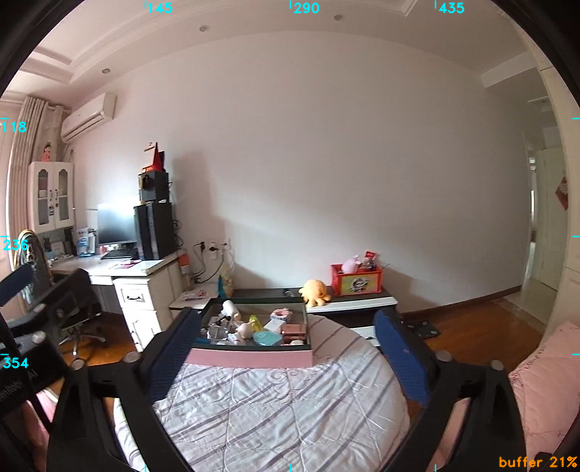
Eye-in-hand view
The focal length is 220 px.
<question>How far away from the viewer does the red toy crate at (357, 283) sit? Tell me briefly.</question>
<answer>It's about 1.43 m away.</answer>
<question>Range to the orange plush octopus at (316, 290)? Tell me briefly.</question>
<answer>About 1.36 m from the camera.</answer>
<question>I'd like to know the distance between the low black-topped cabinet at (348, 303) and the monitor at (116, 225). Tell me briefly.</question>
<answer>That's roughly 1.83 m.</answer>
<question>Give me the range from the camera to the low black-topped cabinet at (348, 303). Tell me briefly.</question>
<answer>It's 1.34 m away.</answer>
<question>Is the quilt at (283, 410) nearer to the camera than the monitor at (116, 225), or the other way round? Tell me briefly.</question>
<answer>The quilt is nearer the lens.</answer>
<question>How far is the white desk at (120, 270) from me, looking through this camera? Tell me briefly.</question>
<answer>Close to 1.10 m.</answer>
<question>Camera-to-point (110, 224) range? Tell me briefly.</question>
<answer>The camera is 1.41 m from point (110, 224).</answer>
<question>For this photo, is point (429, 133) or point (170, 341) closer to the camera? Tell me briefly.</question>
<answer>Point (170, 341), it seems.</answer>
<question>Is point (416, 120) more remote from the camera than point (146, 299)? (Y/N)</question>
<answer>Y</answer>
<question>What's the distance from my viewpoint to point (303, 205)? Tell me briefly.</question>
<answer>1.55 m.</answer>
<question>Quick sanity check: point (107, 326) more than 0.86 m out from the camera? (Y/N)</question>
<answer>Y</answer>
